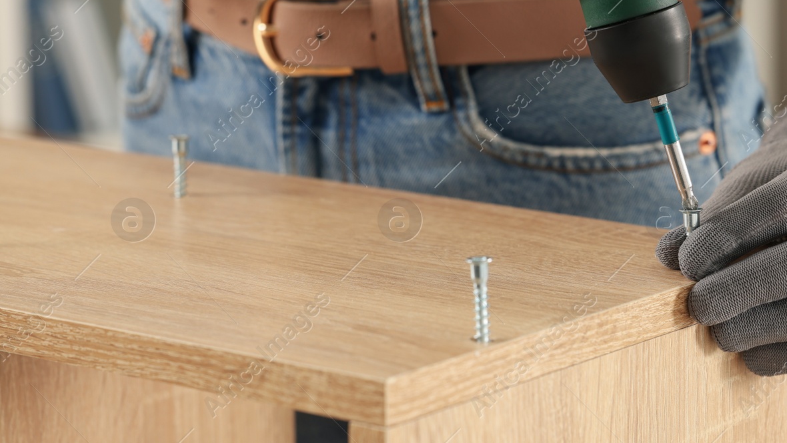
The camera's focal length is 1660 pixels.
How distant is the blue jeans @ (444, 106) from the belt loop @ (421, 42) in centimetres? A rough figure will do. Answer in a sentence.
The belt loop @ (421, 42) and the blue jeans @ (444, 106) sit about 4 centimetres from each other.
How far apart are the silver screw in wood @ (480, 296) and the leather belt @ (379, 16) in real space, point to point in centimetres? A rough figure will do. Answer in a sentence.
The actual distance between the silver screw in wood @ (480, 296) and the leather belt @ (379, 16) is close to 24 centimetres.
